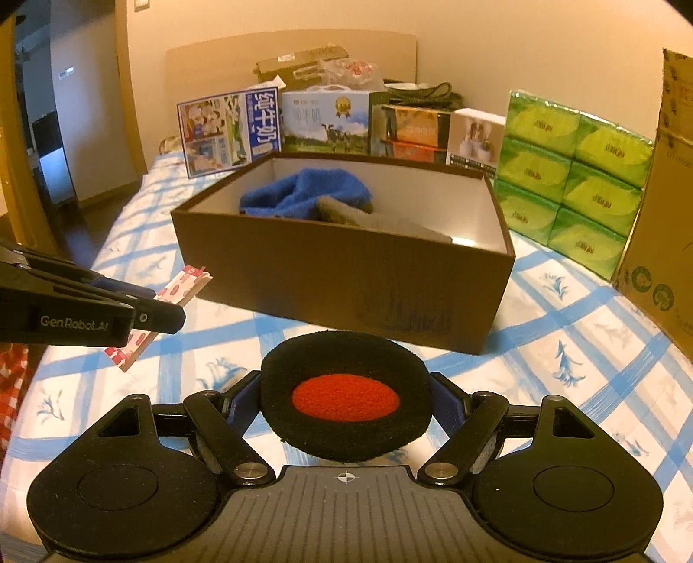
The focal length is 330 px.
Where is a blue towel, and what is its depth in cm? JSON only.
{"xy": [292, 196], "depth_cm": 41.7}
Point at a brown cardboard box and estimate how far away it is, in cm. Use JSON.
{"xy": [422, 292], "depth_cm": 27.8}
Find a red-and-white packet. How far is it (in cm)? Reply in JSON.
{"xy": [189, 280], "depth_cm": 20.1}
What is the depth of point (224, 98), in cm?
69.5
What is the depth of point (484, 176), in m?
0.414
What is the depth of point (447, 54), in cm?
122.9
